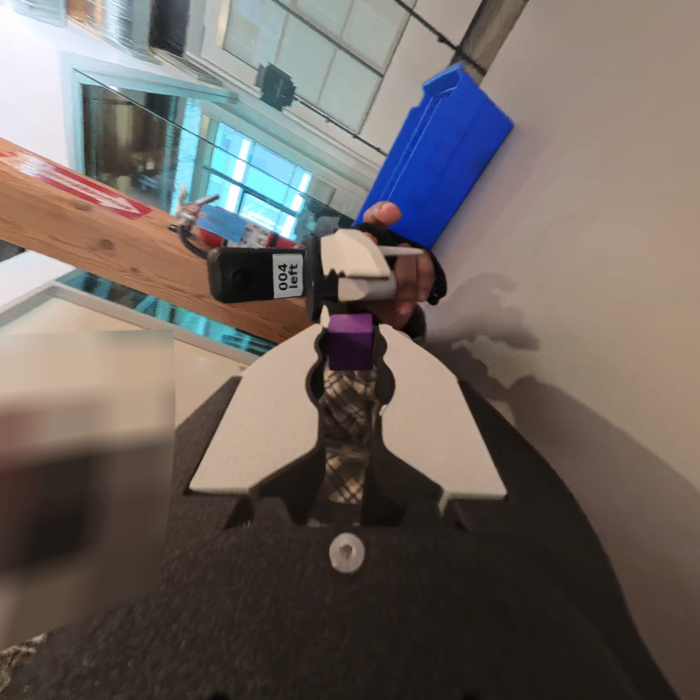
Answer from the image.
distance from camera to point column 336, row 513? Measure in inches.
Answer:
about 14.0 inches
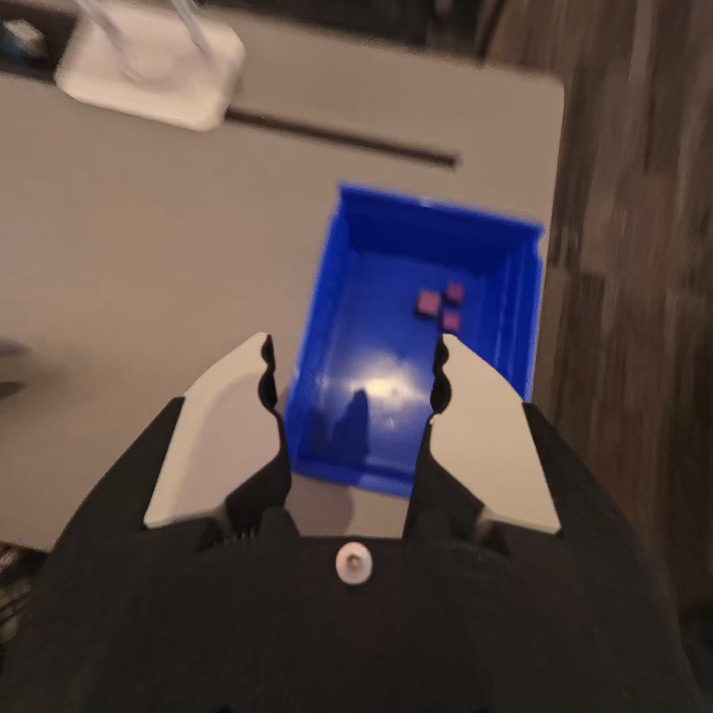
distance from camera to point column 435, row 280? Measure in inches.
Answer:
about 15.5 inches
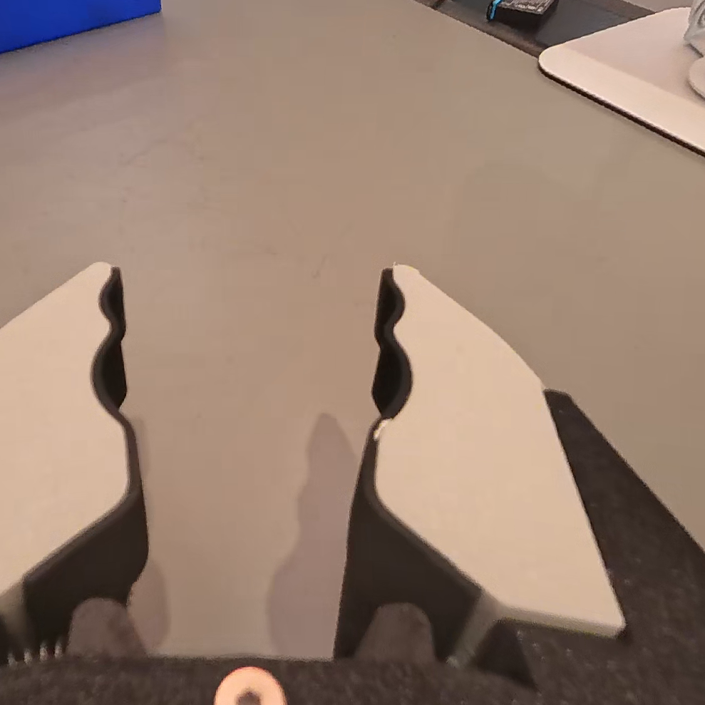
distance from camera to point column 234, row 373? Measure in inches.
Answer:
about 9.2 inches
